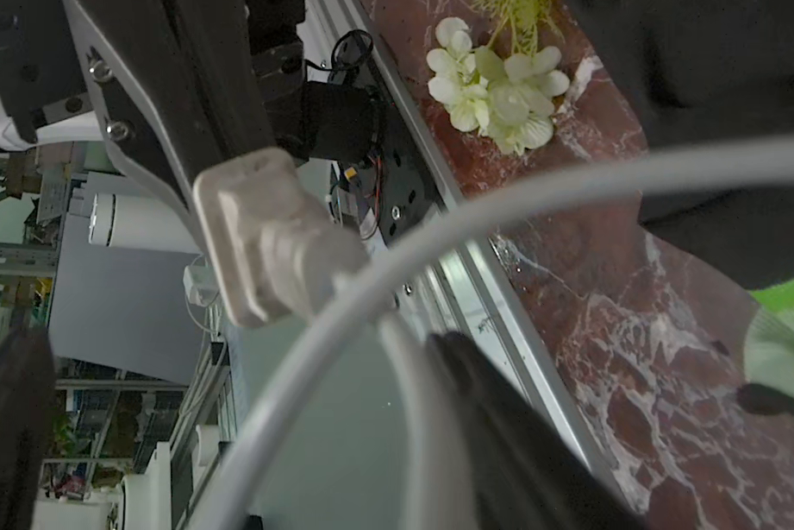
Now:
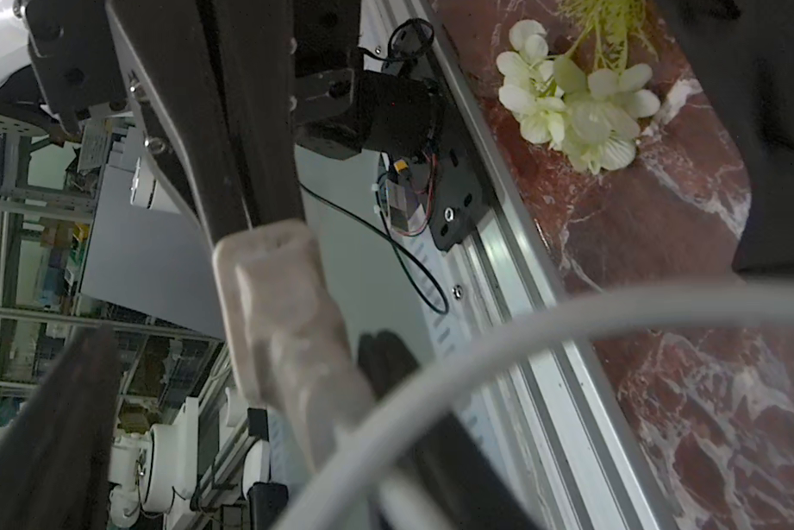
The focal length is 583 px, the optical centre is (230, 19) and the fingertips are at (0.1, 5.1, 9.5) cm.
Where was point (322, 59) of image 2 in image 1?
[272, 37]
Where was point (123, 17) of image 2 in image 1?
out of view
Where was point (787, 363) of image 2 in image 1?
[692, 304]
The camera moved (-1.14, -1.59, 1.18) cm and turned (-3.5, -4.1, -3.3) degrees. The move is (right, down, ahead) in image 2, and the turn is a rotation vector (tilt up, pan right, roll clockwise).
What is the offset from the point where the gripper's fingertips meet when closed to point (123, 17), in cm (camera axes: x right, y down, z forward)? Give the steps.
In image 1: out of view, so can't triangulate
Depth by eye ≈ 14.1 cm
Right of the camera = (x − centre x) × depth ÷ focal length = (123 − 230) × 14.1 ÷ 583 = -2.6 cm
Down from the camera = (y − centre y) × depth ÷ focal length = (17 − 19) × 14.1 ÷ 583 = 0.0 cm
From the fingertips = (right, down, depth) − fingertips = (-2.6, 0.0, 14.1) − (0.1, 5.1, 9.5) = (-2.7, -5.1, 4.6) cm
Is that point where the fingertips would close? no
